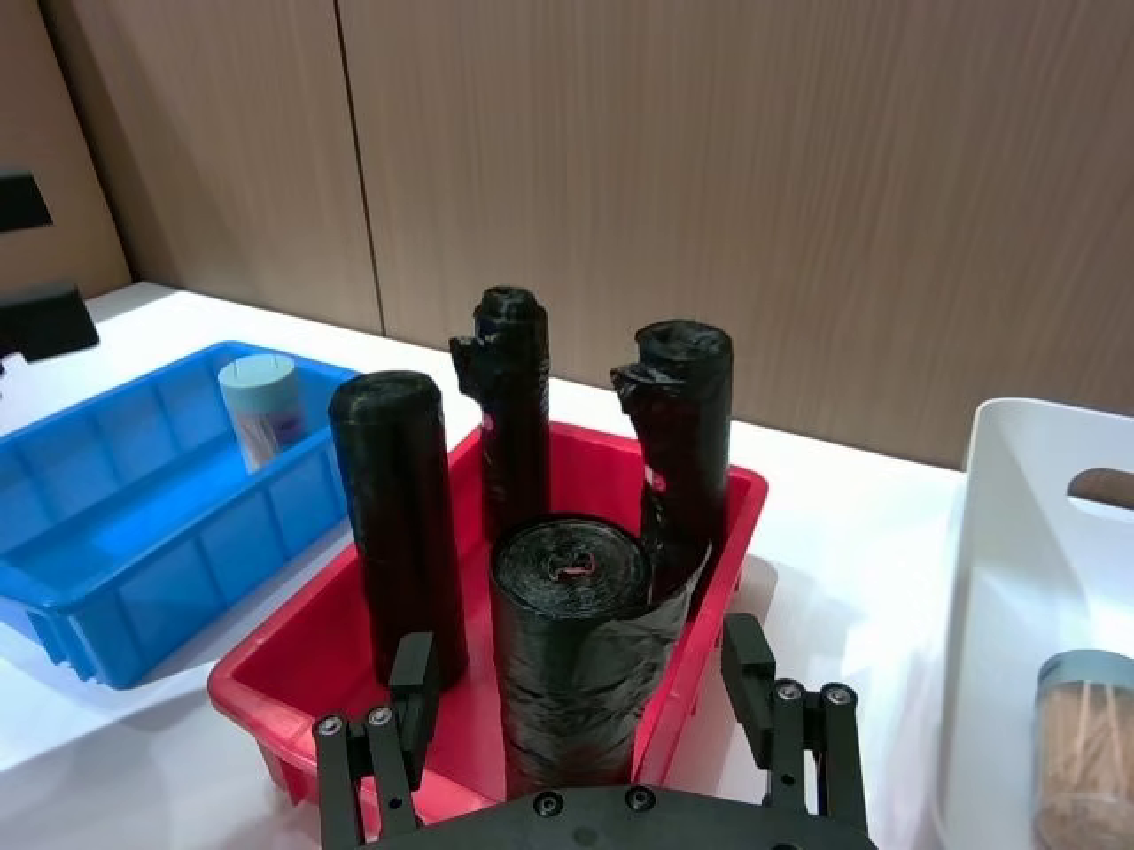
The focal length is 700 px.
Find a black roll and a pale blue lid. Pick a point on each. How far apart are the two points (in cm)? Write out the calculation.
Black roll: at (387, 420), depth: about 26.8 cm
Pale blue lid: at (257, 381), depth: about 45.7 cm
Offset across the image: about 13.6 cm
Depth offset = 45.7 - 26.8 = 18.9 cm
Distance = sqrt(offset across the image^2 + depth offset^2) = sqrt(13.6^2 + 18.9^2) = 23.3 cm
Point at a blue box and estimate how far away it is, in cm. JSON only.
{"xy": [144, 517], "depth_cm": 46.5}
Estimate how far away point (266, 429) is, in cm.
46.9
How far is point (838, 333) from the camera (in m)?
0.51
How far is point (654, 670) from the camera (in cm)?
20.2
